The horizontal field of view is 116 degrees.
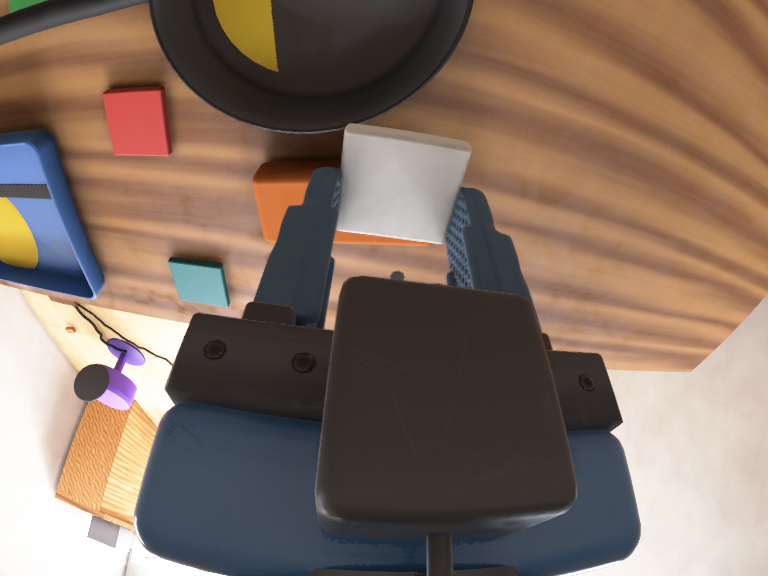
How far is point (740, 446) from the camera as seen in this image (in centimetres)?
87.7

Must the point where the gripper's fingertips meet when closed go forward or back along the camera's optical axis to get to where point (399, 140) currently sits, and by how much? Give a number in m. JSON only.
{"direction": "back", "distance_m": 0.024}

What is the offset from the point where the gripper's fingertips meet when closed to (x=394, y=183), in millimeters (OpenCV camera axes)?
(-1, -6, -10)

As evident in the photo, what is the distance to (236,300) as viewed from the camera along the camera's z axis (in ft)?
1.225

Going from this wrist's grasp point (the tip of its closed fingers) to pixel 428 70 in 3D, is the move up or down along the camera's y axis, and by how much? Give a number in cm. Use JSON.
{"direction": "up", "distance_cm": 8.5}

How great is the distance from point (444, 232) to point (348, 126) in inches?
2.39

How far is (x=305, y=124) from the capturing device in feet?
0.690

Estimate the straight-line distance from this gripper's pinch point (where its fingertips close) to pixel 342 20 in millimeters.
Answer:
131

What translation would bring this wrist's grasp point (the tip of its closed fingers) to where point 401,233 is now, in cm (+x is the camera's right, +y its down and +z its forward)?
(0.3, 1.1, 0.7)

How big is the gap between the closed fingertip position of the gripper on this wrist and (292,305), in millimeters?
79

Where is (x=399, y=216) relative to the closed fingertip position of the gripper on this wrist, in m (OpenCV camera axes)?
(0.001, 0.005, 0.001)

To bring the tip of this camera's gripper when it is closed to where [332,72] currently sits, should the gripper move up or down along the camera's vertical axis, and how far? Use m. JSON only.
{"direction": "up", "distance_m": 0.100}

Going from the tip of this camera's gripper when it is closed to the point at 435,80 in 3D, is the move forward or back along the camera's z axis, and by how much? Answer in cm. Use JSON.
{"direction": "forward", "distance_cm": 6.2}

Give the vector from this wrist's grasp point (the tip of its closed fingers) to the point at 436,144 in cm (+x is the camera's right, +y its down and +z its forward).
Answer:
(1.4, -1.8, -2.3)

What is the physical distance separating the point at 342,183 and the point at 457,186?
45 millimetres

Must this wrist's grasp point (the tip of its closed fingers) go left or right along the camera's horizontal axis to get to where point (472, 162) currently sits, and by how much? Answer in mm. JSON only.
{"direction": "right", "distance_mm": 59}

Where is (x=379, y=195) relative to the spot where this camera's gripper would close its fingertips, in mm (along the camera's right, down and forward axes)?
(-7, -2, -6)

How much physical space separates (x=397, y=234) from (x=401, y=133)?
45 mm

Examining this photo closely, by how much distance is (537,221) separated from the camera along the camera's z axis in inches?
11.52

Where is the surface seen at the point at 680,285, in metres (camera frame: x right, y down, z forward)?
(0.335, -0.003, 0.338)
